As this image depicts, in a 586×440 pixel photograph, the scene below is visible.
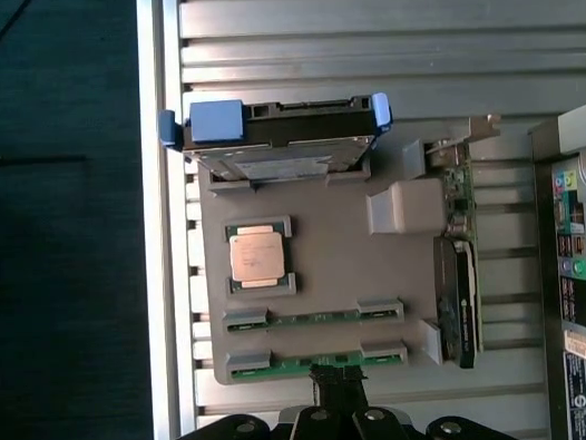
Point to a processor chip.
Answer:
[259,256]

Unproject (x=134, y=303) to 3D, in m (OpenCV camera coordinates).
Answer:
(-0.436, 0.230, 1.235)

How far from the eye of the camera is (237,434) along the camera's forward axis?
96 millimetres

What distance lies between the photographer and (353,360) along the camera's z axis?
0.356 meters

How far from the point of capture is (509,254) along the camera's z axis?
37.7cm

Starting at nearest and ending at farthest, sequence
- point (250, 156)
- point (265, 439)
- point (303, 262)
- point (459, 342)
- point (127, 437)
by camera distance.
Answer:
point (265, 439)
point (250, 156)
point (459, 342)
point (303, 262)
point (127, 437)

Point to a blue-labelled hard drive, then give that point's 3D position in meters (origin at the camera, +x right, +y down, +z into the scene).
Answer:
(280, 134), at (-0.006, -0.044, 0.227)

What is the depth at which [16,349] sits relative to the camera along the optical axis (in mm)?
1245

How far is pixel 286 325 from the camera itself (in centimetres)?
35.9

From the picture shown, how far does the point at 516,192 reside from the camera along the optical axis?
1.241 ft

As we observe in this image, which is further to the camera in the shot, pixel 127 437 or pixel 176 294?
pixel 127 437

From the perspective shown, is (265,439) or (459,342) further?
(459,342)

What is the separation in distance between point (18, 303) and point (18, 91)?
60.0cm

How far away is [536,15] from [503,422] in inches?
14.42

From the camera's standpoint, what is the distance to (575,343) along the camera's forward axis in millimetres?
341

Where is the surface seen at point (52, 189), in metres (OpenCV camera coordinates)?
(-0.673, -0.085, 1.261)

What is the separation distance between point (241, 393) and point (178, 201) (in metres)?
0.174

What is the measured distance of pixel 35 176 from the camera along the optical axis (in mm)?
1265

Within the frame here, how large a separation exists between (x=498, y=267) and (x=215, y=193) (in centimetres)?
25.5
